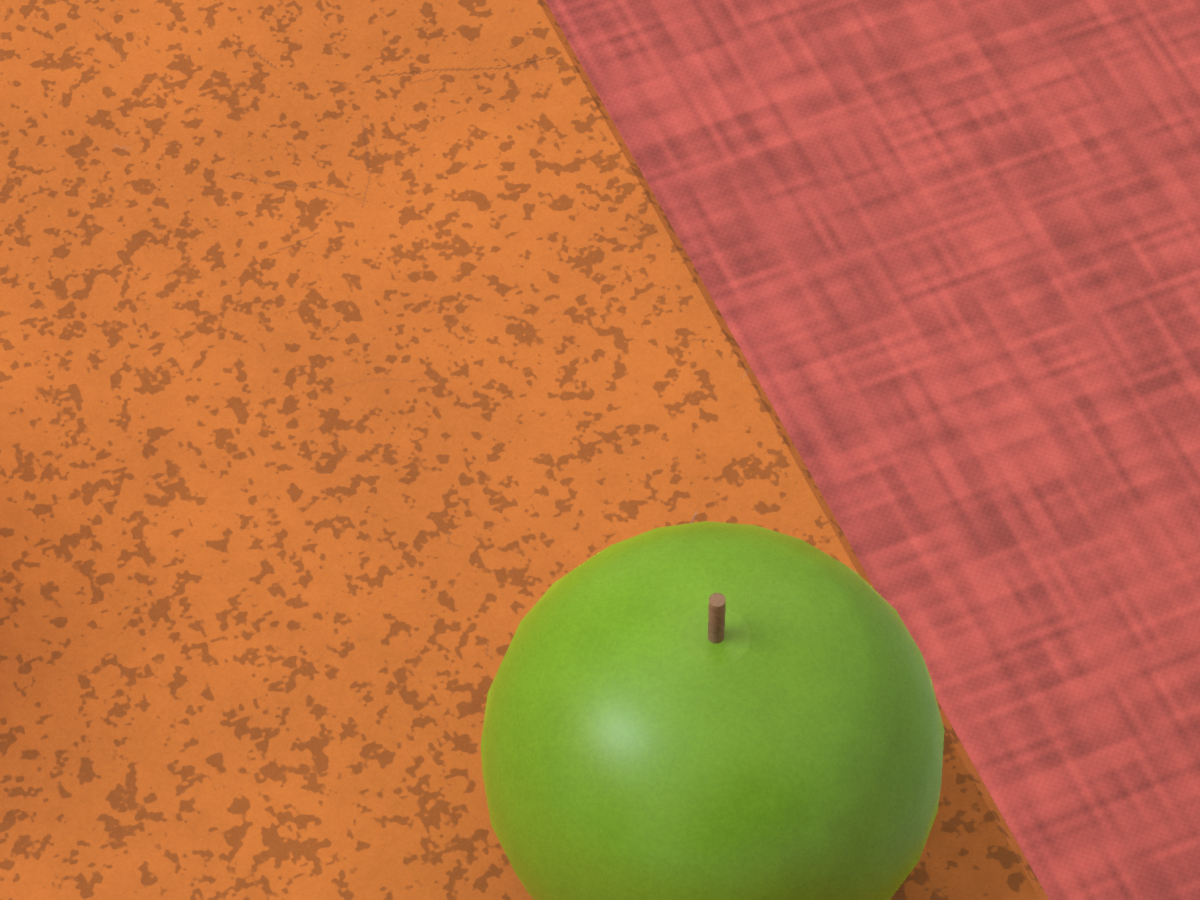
| the surface at (204,745) depth estimate | 0.68 m |
| the surface at (911,618) ↔ the surface at (913,758) distance | 0.82 m |
| Euclidean the surface at (946,150)–the surface at (14,692) | 0.92 m |
| the surface at (14,692) or the surface at (929,631) in front | the surface at (14,692) |
| true distance the surface at (690,31) to the surface at (204,745) | 0.95 m |
| further back: the surface at (913,758) or the surface at (946,150) | the surface at (946,150) |
| the surface at (911,618) depth value | 1.44 m |
